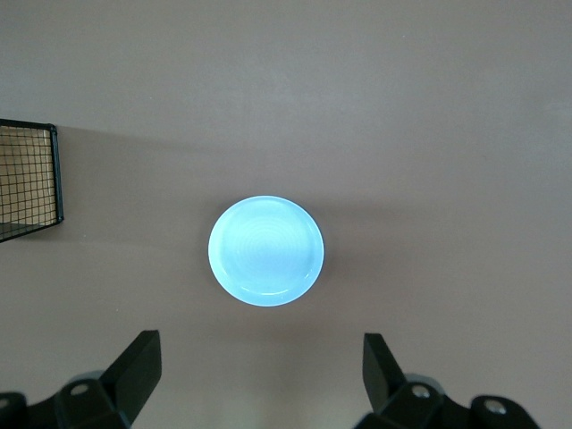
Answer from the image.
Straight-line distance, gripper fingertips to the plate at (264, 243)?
~409 mm
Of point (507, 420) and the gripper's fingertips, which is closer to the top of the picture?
the gripper's fingertips
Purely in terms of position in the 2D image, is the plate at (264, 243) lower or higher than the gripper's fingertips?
higher
